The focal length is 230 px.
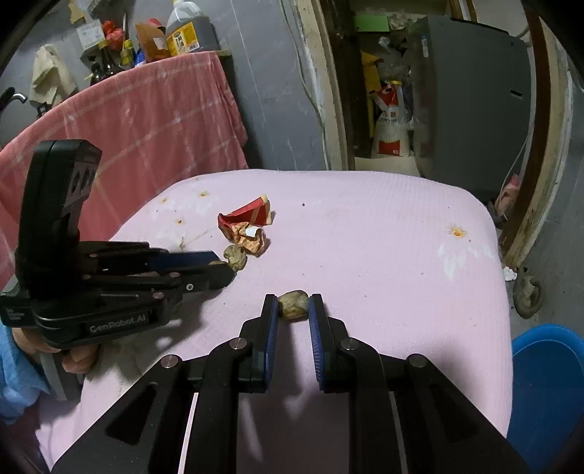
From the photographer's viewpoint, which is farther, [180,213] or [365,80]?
[365,80]

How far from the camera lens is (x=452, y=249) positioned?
127 mm

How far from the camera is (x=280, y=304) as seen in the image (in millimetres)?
123

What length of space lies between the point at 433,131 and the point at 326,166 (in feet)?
1.83

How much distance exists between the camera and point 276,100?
1.705ft

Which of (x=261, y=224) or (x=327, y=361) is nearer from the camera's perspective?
(x=327, y=361)

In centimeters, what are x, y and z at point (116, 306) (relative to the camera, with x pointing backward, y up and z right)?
(-8.7, -3.2, -8.9)

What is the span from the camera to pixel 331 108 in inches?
19.66

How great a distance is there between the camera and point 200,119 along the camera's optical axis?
0.41 metres

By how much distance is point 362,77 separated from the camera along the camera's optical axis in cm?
99.5

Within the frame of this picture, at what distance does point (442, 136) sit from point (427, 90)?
0.23 meters

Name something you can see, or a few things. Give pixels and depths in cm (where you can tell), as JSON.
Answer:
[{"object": "small tan peanut shell", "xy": [293, 305], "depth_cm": 12.0}, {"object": "blue plastic bucket", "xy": [548, 379]}, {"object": "pink floral-printed cushion", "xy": [383, 233], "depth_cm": 15.5}]

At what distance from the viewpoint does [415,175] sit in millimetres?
1084

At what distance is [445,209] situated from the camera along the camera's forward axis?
0.515 ft

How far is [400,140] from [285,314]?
1.48m

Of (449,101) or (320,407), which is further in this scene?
(449,101)

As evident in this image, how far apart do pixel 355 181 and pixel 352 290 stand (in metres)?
0.13

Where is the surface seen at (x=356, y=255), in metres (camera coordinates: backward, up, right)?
(-0.148, -0.008, 0.045)
